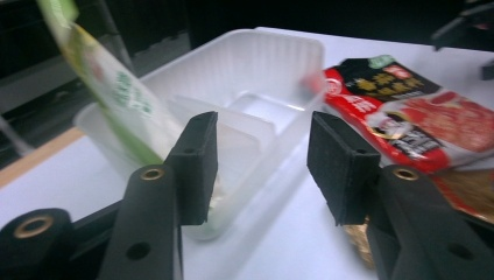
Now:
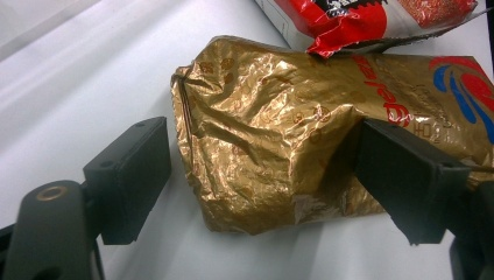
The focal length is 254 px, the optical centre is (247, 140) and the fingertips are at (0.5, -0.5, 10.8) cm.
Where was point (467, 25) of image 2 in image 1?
out of view
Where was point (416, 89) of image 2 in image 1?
[480, 195]
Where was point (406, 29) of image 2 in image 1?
[467, 156]
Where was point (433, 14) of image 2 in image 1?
[487, 143]
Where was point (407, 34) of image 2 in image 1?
[471, 157]
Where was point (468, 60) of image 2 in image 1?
out of view
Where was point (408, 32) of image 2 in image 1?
[471, 157]
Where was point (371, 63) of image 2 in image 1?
[445, 181]
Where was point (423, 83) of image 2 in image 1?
[486, 190]
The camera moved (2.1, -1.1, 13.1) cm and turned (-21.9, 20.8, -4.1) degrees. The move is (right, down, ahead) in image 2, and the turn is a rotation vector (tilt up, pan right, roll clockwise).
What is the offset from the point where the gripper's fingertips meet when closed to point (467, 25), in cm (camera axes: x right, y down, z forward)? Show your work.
Match in image 1: out of view, so can't triangulate
Depth by eye ≈ 22.0 cm
Right of the camera ≈ 19.3 cm
Down from the camera ≈ -10.1 cm
From the fingertips = (right, down, depth) − fingertips = (19.3, -10.1, 22.0) − (0.5, -0.5, 10.8) = (18.8, -9.6, 11.2) cm
Between the fingers? no
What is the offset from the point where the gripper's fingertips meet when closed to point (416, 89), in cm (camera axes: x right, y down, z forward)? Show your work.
Match in image 1: (480, 195)
Lens distortion: small
Corrected for the turn = (480, 195) rotated by (21.9, -20.8, 4.1) degrees = (346, 105)
Parallax in x = 346 − 416 = -70 px
Pixels from centre = 346 − 247 = 99 px
Depth = (focal length × move right − pixels from centre × move ahead) / parallax = (254 × 2.1 − 99 × 13.1) / (-70) = (533.4 − 1296.9) / (-70) = -763.5 / (-70) = 10.9 cm
Right of the camera = (x − centre x) × depth / focal length = (416 − 247) × 10.9 / 254 = 7.3 cm
Down from the camera = (y − centre y) × depth / focal length = (89 − 140) × 10.9 / 254 = -2.2 cm
From the fingertips = (right, down, depth) − fingertips = (7.3, -2.2, 10.9) − (0.5, -0.5, 10.8) = (6.8, -1.7, 0.1) cm
Between the fingers? no
